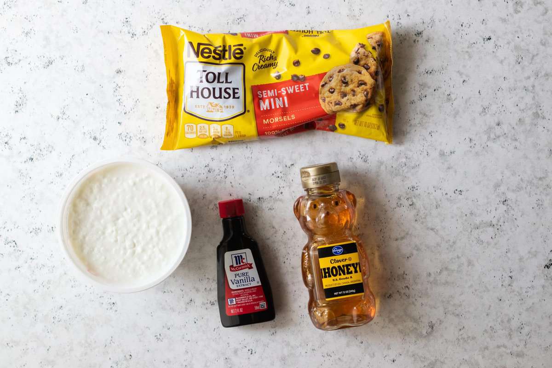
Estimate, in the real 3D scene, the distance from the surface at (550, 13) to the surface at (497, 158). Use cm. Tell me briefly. Around 15.7 cm.
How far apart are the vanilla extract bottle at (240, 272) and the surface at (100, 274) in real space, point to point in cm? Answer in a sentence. It's about 13.5 cm.
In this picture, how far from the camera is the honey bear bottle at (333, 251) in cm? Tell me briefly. Around 56.3 cm.
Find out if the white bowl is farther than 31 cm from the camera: Yep.
